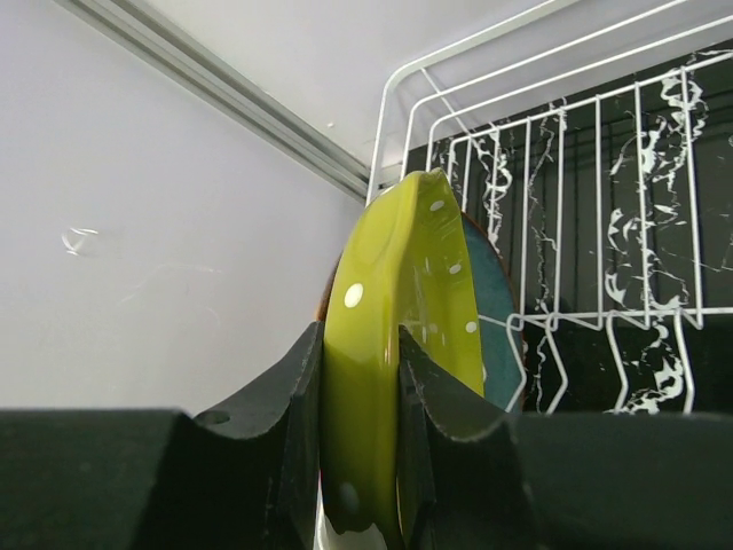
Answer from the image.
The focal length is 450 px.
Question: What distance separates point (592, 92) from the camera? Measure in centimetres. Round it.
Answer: approx. 40 centimetres

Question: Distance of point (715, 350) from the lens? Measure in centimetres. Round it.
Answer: approx. 29 centimetres

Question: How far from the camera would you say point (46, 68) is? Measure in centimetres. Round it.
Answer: approx. 32 centimetres

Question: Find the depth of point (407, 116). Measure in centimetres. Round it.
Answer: approx. 46 centimetres

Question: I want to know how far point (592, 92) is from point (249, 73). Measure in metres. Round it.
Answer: approx. 0.32 metres

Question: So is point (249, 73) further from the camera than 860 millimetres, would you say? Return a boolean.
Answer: false

